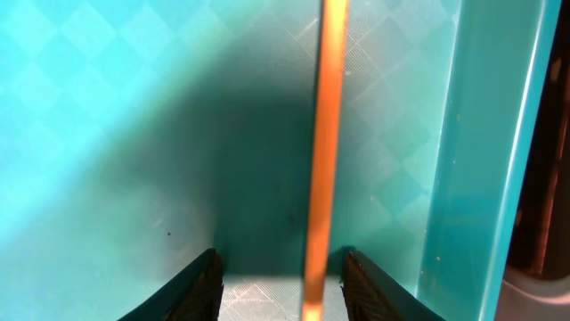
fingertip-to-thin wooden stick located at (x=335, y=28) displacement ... 15mm to the right / 71mm up / 19mm forward
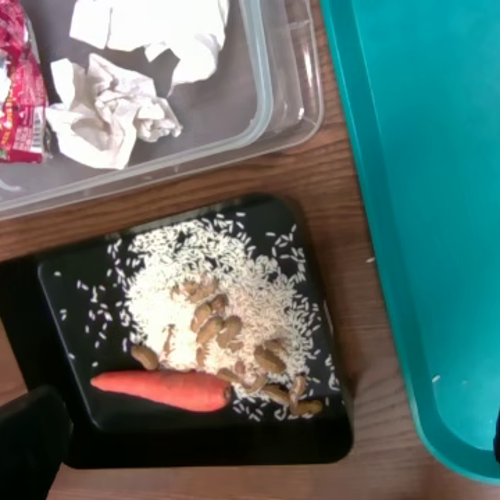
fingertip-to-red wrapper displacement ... 201mm to the left / 26mm up / 272mm forward
